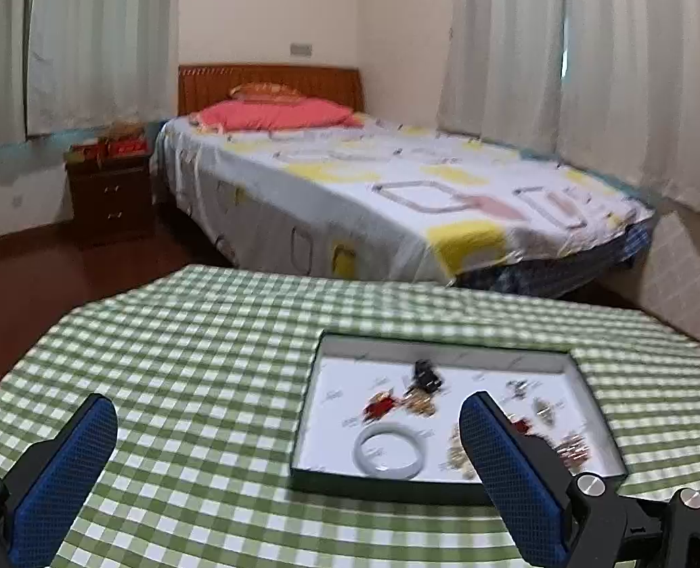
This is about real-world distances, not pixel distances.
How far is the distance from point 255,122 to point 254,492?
6.619ft

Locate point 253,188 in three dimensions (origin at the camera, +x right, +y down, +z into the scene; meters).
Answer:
(-0.290, -0.291, 1.228)

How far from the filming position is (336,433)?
39.4 cm

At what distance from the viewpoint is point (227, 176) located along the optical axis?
1399mm

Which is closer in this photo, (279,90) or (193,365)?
(193,365)

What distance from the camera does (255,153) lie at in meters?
1.386

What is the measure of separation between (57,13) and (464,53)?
2.223 m

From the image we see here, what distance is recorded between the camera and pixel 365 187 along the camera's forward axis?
0.975m

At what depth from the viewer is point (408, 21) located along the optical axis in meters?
2.347

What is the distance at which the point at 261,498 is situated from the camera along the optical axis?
316 mm

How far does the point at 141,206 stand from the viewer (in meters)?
1.997

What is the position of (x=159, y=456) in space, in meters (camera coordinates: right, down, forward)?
(-0.173, 0.163, 0.336)

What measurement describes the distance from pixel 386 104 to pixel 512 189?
182.8cm

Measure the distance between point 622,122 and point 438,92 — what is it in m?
1.210

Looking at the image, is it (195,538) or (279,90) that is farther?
(279,90)

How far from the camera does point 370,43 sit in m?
2.680

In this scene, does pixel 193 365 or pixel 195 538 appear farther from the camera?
pixel 193 365

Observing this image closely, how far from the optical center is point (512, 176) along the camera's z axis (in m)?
1.391

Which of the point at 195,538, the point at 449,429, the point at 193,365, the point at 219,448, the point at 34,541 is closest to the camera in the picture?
the point at 34,541

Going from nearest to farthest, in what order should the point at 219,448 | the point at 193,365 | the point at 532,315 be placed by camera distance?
the point at 219,448, the point at 193,365, the point at 532,315

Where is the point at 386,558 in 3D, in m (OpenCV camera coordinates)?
(0.036, 0.213, 0.274)

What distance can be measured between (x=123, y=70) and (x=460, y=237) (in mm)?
2124

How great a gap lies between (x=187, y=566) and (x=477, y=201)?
0.962m
